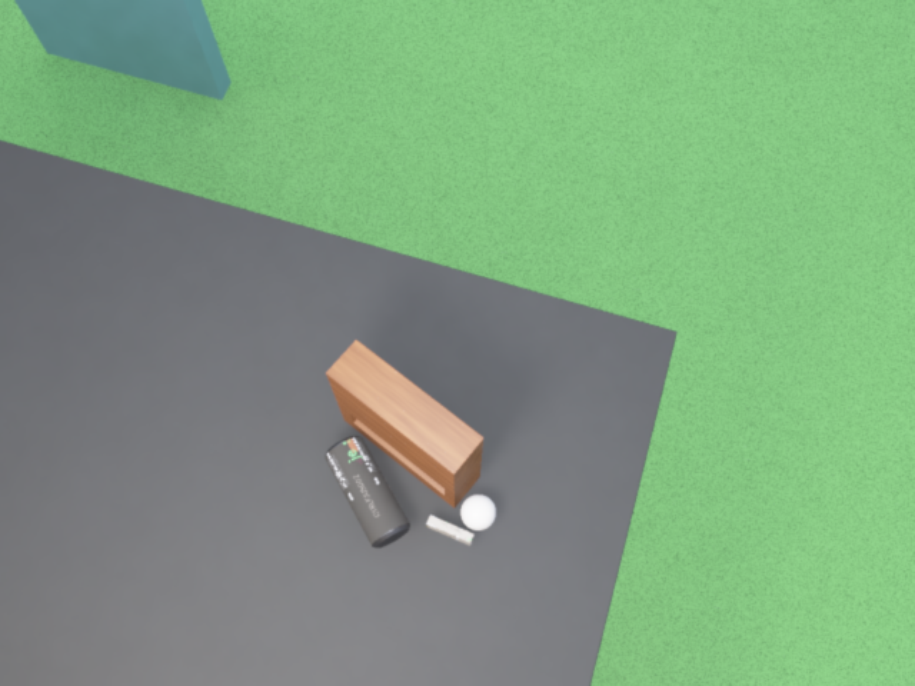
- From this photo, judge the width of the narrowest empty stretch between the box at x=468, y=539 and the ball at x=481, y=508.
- 0.6cm
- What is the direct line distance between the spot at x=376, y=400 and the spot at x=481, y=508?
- 20.3cm
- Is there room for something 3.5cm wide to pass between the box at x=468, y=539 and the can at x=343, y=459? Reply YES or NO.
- NO
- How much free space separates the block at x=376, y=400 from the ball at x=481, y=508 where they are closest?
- 0.7cm
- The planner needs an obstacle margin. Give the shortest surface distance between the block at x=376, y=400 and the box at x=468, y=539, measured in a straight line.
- 2.4cm
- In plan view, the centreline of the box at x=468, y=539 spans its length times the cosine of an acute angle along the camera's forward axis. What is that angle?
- 66°
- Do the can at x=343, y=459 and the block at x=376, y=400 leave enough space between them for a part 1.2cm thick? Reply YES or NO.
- NO
